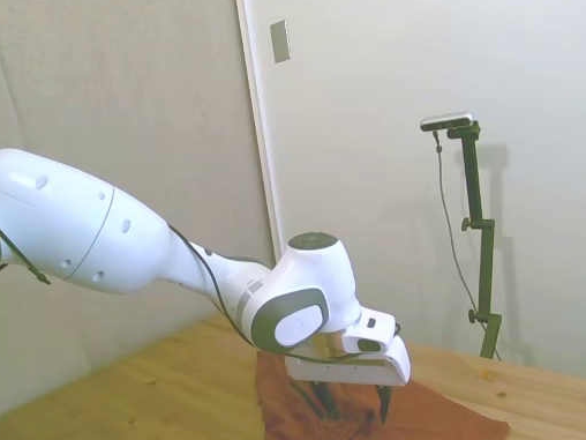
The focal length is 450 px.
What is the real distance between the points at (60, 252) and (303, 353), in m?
0.41
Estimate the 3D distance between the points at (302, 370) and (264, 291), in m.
0.21
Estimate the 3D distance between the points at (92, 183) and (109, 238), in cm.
5.8
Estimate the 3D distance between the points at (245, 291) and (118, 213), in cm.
22.0
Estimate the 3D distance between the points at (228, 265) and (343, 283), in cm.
17.1
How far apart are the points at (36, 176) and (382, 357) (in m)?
0.50
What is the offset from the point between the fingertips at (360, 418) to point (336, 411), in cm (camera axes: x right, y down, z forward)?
-4.1, -1.0, 0.5
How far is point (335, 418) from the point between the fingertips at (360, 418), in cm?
4.4
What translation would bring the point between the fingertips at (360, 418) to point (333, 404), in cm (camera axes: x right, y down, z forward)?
-4.6, -2.5, -0.3
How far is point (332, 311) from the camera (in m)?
0.63
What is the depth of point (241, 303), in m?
0.61
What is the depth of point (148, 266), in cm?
47.5
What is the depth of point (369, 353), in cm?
66.3
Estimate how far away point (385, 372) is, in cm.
68.4
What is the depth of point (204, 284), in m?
0.64
